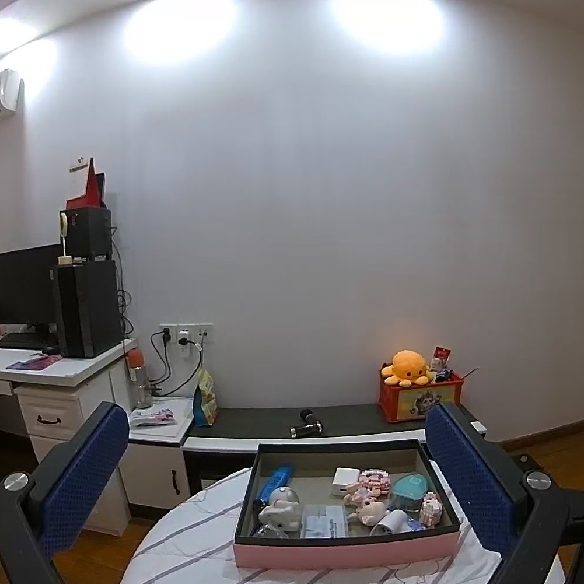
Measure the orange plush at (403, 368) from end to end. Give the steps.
Physical span ≈ 14.8 cm
Edges: (401, 350), (407, 387)
Apparent span = √((407 - 401)² + (387 - 350)²) = 37 px
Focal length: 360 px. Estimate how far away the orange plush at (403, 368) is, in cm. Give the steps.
Distance from the camera = focal length · physical span / apparent span = 360 · 14.8 / 37 = 144.0 cm
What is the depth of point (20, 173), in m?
1.513
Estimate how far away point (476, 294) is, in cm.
147.6
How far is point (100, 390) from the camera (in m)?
1.207
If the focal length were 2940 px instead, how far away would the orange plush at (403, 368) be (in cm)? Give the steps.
Distance from the camera = focal length · physical span / apparent span = 2940 · 14.8 / 37 = 1176.0 cm
